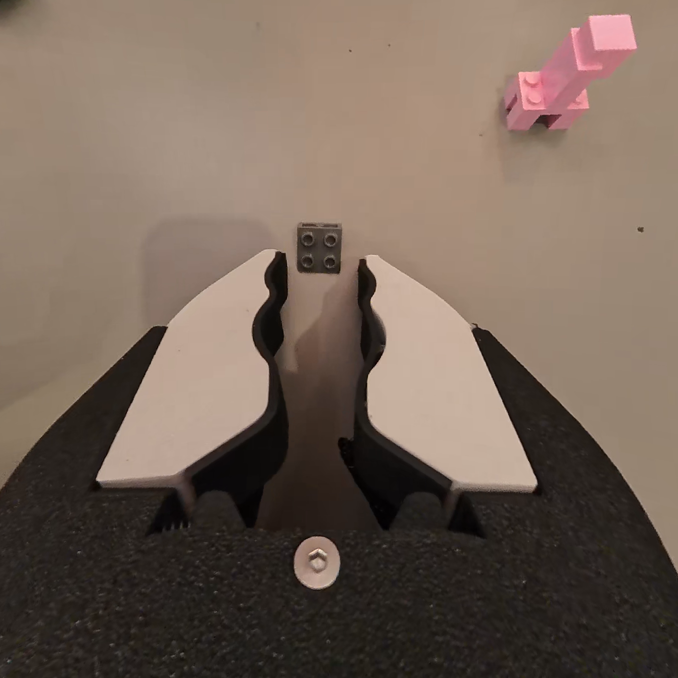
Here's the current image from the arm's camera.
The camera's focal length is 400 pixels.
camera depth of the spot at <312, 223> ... 14.5 centimeters
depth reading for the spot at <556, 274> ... 14.8 centimeters
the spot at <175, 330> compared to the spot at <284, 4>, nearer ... the spot at <175, 330>
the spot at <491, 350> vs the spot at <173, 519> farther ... the spot at <491, 350>
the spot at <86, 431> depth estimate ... 7.0 centimeters
